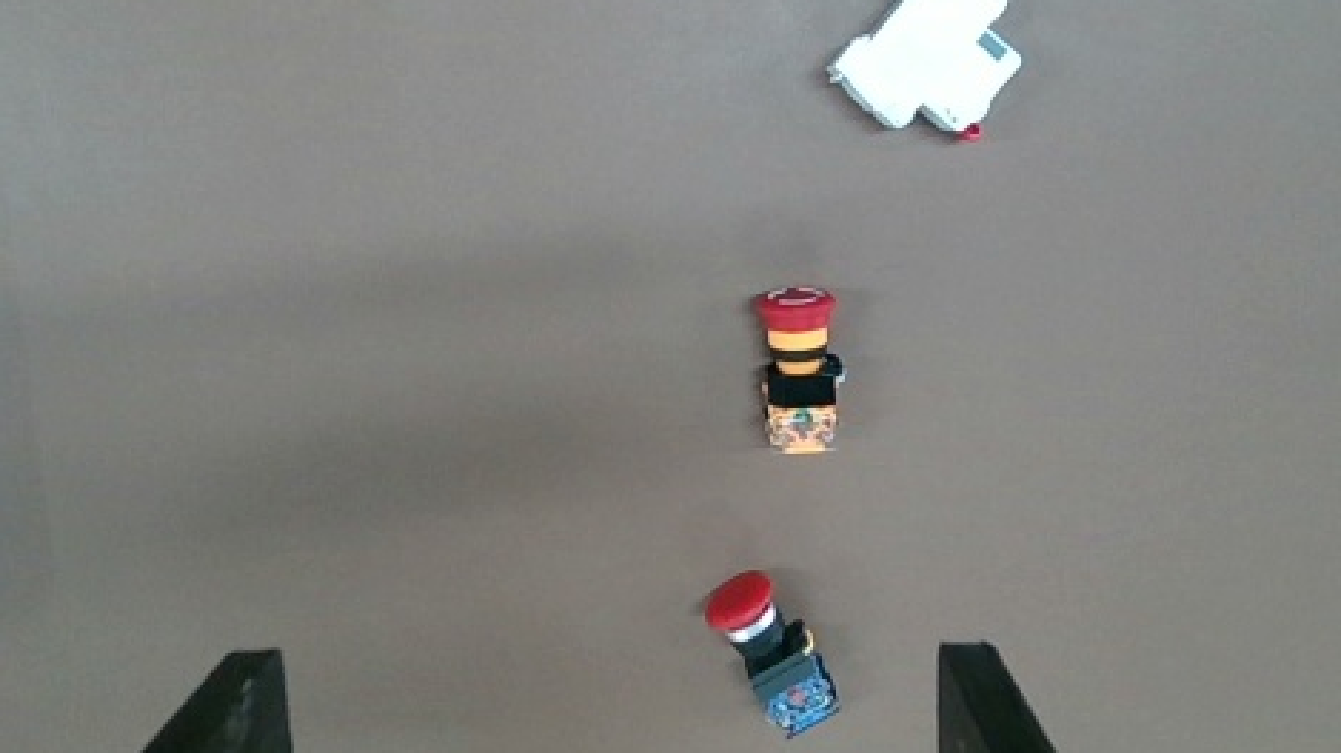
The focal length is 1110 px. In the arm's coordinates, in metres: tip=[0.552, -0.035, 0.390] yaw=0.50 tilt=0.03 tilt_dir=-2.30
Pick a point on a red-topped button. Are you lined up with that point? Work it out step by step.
Red-topped button: at (740, 603)
Going straight down, the gripper lands at: (678, 285)
Gap right in the picture ≈ 0.030 m
Gap up in the picture ≈ -0.159 m
Picture right, in the arm's axes = (cos(yaw), sin(yaw)) = (cos(0.50), sin(0.50)) = (0.878, 0.479)
Picture up, in the arm's axes = (-sin(yaw), cos(yaw)) = (-0.479, 0.878)
Move = gap right × picture right + gap up × picture up = 0.030 × (0.878, 0.479) + (-0.159) × (-0.479, 0.878) = (0.103, -0.125) m
Goal = tip + move = (0.552, -0.035) + (0.103, -0.125) = (0.655, -0.160) m
Distance to move = √(0.103² + (-0.125)²) = 0.162 m
Lined up (within 0.02 m)? 0.162 ≥ 0.02, so no
